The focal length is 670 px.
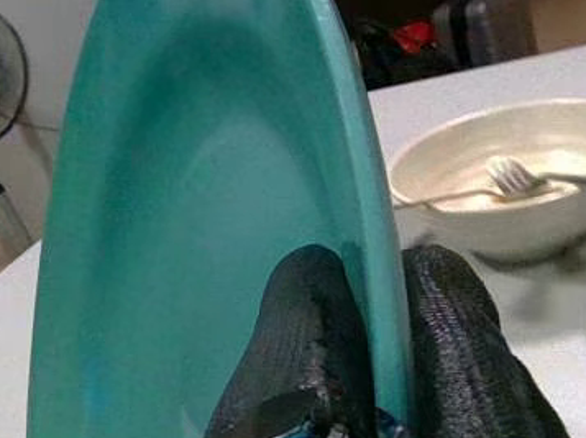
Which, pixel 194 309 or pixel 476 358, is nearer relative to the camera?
pixel 476 358

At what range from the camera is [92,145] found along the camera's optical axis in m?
0.199

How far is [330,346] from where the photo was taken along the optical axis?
0.220ft

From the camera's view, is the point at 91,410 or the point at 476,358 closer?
the point at 476,358

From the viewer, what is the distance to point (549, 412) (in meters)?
0.063

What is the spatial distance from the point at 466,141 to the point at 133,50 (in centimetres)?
33.2

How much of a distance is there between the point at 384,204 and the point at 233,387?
0.025 meters

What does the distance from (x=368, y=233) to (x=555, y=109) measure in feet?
1.318

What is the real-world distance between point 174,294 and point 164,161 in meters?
0.036

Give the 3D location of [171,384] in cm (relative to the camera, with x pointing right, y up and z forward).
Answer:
(-3.3, -4.5, 18.2)

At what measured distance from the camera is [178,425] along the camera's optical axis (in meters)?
0.178

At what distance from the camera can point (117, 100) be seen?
187 millimetres

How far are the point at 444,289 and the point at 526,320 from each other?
308mm

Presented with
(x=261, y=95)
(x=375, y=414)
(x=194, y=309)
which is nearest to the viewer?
(x=375, y=414)

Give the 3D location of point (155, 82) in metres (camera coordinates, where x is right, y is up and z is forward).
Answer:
(-0.036, 0.035, 0.174)

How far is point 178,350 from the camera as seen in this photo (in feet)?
0.591

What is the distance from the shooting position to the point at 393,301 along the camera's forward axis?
68 mm

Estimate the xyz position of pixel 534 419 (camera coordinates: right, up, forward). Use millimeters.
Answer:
(22, -18, 61)

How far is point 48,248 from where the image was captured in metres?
0.218

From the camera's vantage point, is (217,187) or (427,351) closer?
(427,351)

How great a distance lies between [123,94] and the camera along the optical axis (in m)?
0.185

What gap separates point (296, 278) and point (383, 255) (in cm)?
1.5

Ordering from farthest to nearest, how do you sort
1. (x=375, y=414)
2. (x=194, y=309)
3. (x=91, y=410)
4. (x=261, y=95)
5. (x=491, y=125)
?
(x=491, y=125)
(x=91, y=410)
(x=194, y=309)
(x=261, y=95)
(x=375, y=414)
